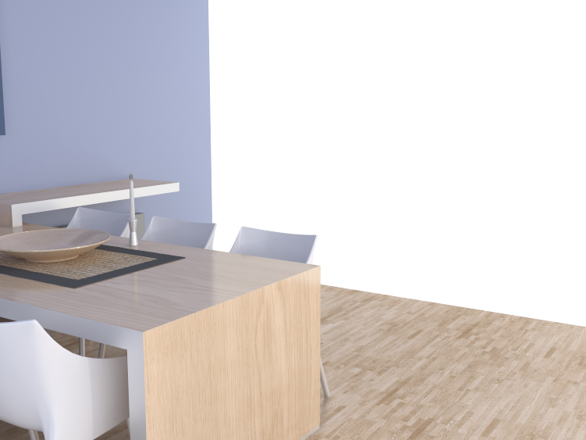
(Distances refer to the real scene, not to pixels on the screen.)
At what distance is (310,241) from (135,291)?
95cm

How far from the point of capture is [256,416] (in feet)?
8.54

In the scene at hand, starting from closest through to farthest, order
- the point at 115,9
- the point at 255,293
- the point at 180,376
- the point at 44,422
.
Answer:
the point at 44,422, the point at 180,376, the point at 255,293, the point at 115,9

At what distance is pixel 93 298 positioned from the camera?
2.44m

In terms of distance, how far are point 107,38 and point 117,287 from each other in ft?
9.09

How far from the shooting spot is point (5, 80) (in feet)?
13.8

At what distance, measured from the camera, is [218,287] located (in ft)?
8.39

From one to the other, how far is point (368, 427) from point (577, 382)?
119cm

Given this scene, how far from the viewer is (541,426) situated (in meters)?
2.99

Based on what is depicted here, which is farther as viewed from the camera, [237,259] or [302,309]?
[237,259]

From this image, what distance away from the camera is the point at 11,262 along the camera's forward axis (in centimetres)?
297

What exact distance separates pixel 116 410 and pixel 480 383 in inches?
76.8

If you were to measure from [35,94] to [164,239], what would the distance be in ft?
4.74

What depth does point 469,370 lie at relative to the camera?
3636 millimetres

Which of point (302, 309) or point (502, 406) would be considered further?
point (502, 406)

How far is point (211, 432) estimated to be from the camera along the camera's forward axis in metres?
2.39

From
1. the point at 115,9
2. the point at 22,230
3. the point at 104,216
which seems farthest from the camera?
the point at 115,9

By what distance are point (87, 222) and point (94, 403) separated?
6.74 ft

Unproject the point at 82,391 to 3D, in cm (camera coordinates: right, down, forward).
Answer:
(-62, 51, 211)

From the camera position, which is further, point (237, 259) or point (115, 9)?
point (115, 9)

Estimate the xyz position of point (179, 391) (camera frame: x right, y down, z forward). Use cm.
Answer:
(-36, 54, 223)

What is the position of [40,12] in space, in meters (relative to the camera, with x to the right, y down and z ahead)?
(-1.57, -1.29, 4.36)

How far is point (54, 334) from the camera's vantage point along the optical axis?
429cm
